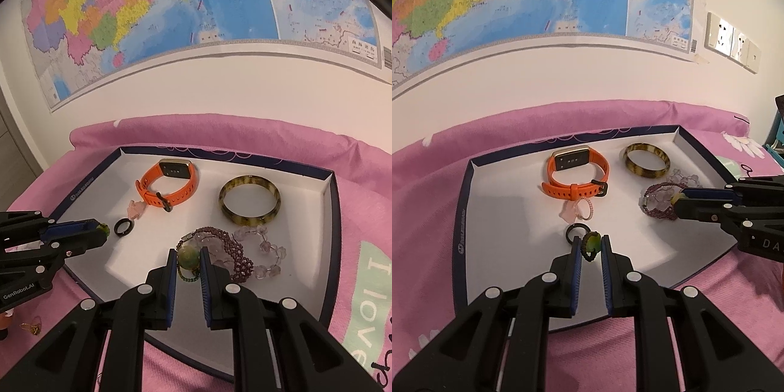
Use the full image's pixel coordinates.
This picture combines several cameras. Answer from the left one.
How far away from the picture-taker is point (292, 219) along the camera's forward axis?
0.154 metres

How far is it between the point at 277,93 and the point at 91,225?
26.3cm

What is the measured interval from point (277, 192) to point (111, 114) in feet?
1.300

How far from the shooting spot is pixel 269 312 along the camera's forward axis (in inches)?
2.56

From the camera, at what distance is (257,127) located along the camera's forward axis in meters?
0.229

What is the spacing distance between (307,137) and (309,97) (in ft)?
0.179

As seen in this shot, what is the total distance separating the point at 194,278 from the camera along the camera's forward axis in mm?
124

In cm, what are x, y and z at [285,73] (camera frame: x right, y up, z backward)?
(11.2, 15.3, -17.3)

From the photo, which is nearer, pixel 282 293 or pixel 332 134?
pixel 282 293

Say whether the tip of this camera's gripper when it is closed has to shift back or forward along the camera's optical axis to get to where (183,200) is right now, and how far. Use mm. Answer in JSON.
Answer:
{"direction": "forward", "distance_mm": 68}

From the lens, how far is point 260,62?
0.587 ft

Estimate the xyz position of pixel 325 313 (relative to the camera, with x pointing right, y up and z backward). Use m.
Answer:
(0.081, -0.069, -0.075)

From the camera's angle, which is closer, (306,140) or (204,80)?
(306,140)

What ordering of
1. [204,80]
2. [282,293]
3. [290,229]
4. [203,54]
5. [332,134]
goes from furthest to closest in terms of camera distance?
[204,80], [203,54], [332,134], [290,229], [282,293]

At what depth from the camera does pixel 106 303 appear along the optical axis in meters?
0.066

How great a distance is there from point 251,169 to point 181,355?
181mm

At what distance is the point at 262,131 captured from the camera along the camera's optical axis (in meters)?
0.226

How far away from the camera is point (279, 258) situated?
12.4 cm

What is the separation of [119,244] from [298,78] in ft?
0.927

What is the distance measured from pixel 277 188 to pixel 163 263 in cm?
13.5

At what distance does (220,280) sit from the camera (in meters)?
0.086

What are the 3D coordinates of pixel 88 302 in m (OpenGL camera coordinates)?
(-0.046, -0.046, -0.060)

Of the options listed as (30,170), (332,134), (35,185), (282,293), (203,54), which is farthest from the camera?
(30,170)

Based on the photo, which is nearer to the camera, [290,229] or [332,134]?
[290,229]

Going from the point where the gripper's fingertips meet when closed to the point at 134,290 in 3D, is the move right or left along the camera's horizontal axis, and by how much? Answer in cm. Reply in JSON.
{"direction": "left", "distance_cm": 2.2}

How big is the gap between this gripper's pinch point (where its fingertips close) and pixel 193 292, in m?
0.028

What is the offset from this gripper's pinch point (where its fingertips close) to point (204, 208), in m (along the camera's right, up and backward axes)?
(0.014, 0.033, -0.058)
